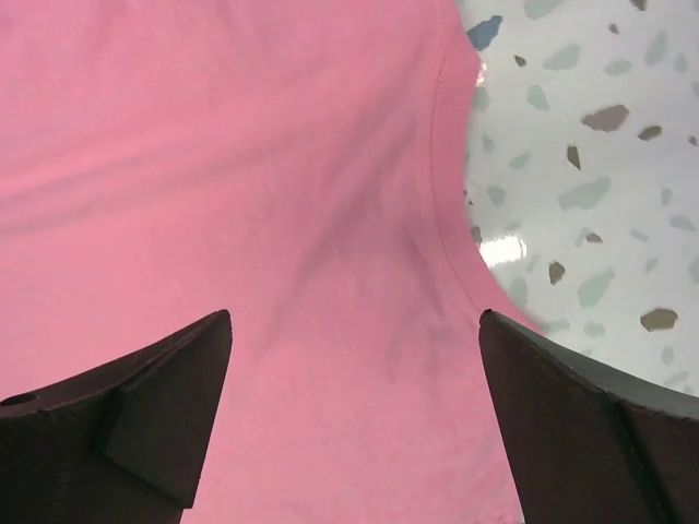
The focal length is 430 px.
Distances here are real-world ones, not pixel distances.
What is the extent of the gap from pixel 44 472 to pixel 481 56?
21.5 cm

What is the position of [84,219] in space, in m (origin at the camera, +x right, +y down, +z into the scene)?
(-0.155, -0.028, 0.241)

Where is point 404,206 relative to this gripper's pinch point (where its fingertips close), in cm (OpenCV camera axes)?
(2.6, -5.0, 7.6)

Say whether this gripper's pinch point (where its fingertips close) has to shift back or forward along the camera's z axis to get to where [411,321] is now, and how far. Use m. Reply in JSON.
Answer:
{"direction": "forward", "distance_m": 0.097}

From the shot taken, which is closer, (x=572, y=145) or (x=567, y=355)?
(x=567, y=355)

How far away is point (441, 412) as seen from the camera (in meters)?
0.264

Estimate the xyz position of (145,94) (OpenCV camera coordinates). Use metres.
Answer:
(-0.108, -0.089, 0.216)

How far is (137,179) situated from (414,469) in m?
0.244

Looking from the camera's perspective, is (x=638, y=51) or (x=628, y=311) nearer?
(x=638, y=51)

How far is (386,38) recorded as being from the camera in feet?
0.656

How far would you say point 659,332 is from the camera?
9.34 inches

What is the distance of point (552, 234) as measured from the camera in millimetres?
224

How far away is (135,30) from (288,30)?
76 mm

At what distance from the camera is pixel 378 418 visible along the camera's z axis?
26.9 cm

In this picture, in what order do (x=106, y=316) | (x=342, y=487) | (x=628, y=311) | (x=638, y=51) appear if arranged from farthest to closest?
1. (x=342, y=487)
2. (x=106, y=316)
3. (x=628, y=311)
4. (x=638, y=51)

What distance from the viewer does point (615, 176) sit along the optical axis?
0.696 feet

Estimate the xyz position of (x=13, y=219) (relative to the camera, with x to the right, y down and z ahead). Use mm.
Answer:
(-198, -28, 244)

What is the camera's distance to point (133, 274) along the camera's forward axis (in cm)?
25.0

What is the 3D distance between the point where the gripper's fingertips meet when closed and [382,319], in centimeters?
9.9

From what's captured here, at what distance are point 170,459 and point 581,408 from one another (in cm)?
9.1

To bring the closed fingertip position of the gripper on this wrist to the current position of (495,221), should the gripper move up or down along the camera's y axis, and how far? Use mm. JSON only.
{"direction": "up", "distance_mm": 43}

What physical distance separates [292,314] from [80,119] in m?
0.153

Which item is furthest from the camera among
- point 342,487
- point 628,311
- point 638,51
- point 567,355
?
point 342,487

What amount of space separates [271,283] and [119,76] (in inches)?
5.14

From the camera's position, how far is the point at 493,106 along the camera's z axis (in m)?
0.206

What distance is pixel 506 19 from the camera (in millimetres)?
194
